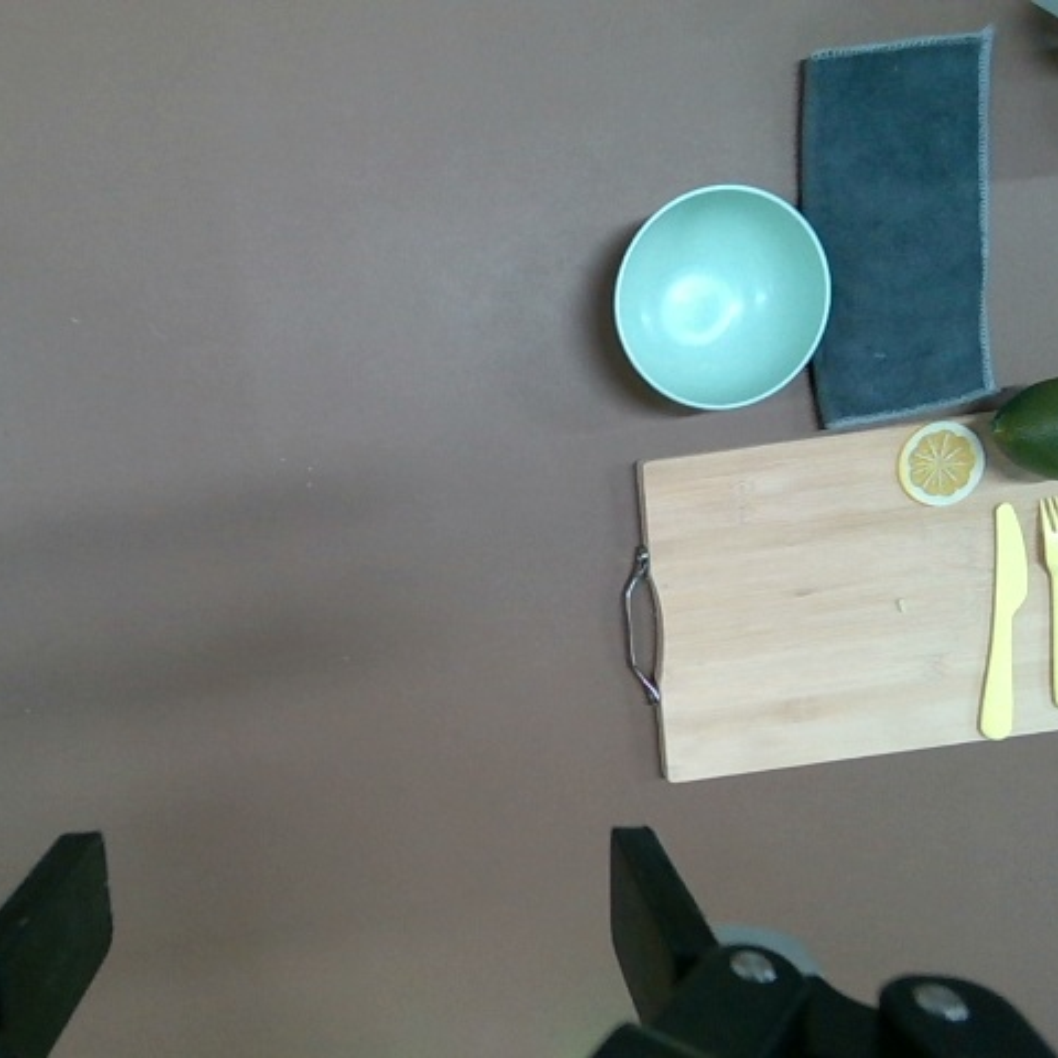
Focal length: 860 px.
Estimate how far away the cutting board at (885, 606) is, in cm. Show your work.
Real size ≈ 23.8 cm
Edge pixels: (862, 432), (905, 751)
Apparent size = √((905 − 862)² + (751 − 432)²) = 322 px
Distance from the camera = focal length × real size / apparent size = 860 × 23.8 / 322 = 63.6 cm
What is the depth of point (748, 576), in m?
0.594
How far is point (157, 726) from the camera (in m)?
0.614
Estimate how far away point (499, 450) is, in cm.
58.5
